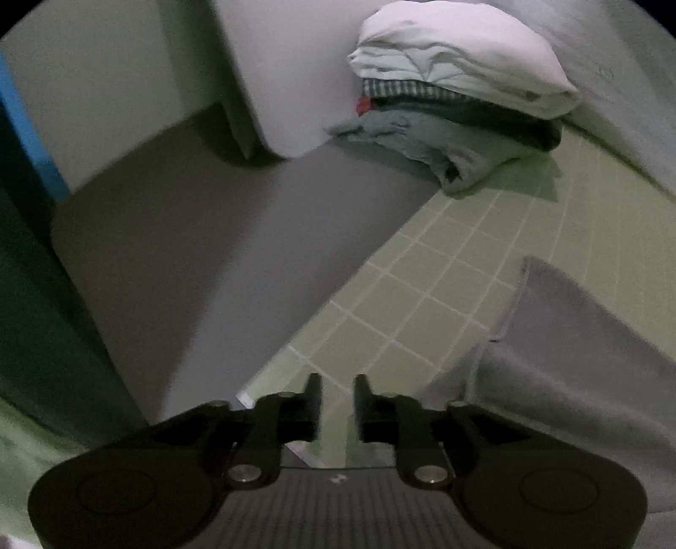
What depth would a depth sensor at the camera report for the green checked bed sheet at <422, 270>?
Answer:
Looks like 23.5cm.
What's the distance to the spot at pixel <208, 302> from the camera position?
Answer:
Estimated at 24.0cm.
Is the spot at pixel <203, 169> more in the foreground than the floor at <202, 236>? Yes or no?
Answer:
no
